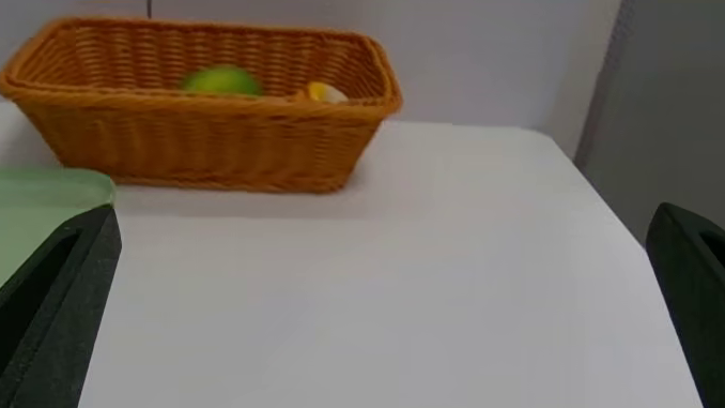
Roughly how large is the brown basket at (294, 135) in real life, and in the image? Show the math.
Actual size: about 26.0 cm
Opposite edges: (1, 94), (386, 116)
Apparent size = sqrt((386 - 1)^2 + (116 - 94)^2) = 386 px
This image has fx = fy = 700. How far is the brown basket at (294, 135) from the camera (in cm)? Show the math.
Depth = focal length * actual size / apparent size = 700 * 26.0 / 386 = 47.2 cm
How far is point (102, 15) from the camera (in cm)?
62.4
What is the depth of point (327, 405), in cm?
35.7
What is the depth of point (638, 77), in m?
0.81
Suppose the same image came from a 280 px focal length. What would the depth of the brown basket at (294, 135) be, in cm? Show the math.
Depth = focal length * actual size / apparent size = 280 * 26.0 / 386 = 18.9 cm
